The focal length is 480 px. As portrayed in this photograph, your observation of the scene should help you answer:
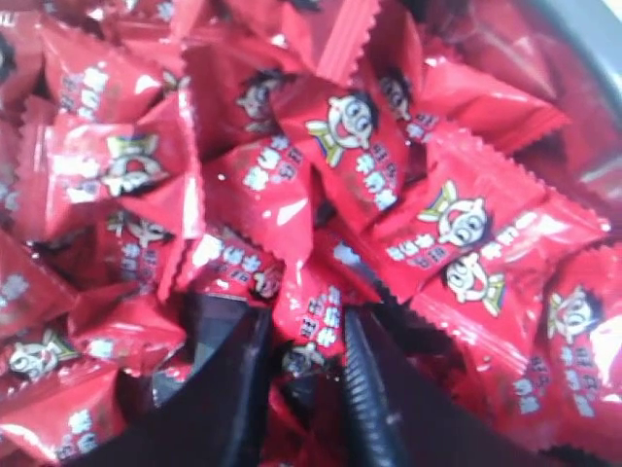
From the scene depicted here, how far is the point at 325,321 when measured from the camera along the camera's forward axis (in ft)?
0.35

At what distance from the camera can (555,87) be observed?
9.7cm

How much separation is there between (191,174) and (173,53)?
1.02 inches

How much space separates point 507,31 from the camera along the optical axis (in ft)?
0.31

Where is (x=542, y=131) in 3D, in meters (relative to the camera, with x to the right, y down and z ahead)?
(0.050, -0.017, 0.103)

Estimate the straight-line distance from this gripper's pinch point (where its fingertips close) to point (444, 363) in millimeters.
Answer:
35

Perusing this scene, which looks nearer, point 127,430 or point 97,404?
point 127,430

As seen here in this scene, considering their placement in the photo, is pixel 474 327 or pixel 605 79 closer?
pixel 605 79

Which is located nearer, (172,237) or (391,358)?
(391,358)

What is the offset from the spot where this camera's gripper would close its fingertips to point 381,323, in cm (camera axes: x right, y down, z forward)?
(1.9, -0.3, 0.5)

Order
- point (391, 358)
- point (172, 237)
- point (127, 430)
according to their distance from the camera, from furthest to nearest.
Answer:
point (172, 237) → point (391, 358) → point (127, 430)

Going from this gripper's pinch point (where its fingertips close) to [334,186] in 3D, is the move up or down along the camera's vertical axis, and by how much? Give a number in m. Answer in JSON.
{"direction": "up", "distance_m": 0.038}

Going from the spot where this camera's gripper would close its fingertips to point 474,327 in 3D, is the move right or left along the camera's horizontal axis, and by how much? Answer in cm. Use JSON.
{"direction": "right", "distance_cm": 3.9}

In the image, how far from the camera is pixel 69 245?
108 millimetres

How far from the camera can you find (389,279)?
11.7 centimetres

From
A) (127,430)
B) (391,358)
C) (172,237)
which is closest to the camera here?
(127,430)

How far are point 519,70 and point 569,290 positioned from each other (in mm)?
49

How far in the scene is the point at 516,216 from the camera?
106 millimetres

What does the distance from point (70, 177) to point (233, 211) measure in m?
0.03

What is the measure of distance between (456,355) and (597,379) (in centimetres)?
3.1

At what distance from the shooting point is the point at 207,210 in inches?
4.12

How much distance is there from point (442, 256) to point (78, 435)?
0.311 feet

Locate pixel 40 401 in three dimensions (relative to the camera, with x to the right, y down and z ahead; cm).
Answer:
(-6.4, 4.5, 11.5)

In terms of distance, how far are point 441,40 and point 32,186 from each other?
0.09m

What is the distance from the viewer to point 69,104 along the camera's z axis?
107mm

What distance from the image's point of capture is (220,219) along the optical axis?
4.19 inches

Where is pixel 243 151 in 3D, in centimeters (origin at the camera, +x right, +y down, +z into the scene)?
(-1.4, -1.3, 10.3)
